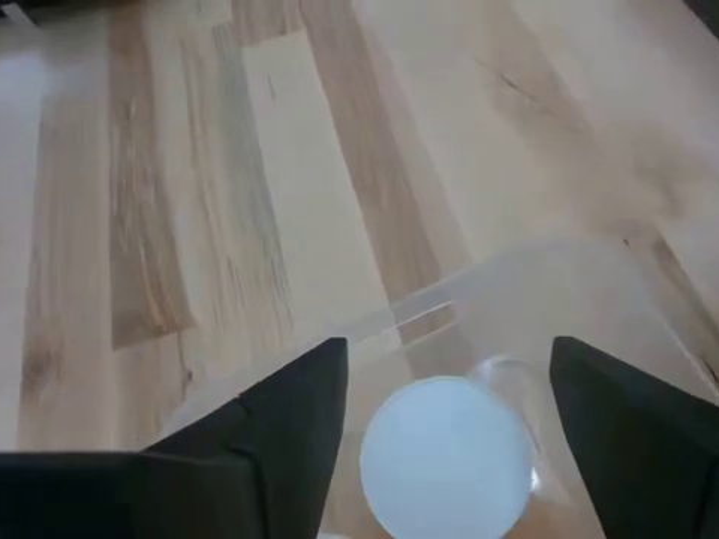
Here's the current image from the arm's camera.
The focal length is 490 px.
I need the actual distance from the point at [96, 36] to the point at [671, 487], not the on-screen one.
A) 16 in
B) 11 in
C) 38 in
D) 25 in
Answer:
A
Give the 3D distance separating the point at [261, 60] and the point at [593, 35].
A) 4 in
B) 8 in
C) 17 in
Answer:
B
How do the point at [147, 419] and the point at [346, 41] compare, which is closer to the camera?
A) the point at [147, 419]
B) the point at [346, 41]
Answer:
A
Estimate the distance that separates the point at [119, 175] and the point at [346, 41].
A) 11 in
B) 6 in
Answer:
B
How much distance separates the camera from the point at [96, 36]?
A) 3 in
B) 14 in
C) 5 in
D) 8 in
Answer:
B
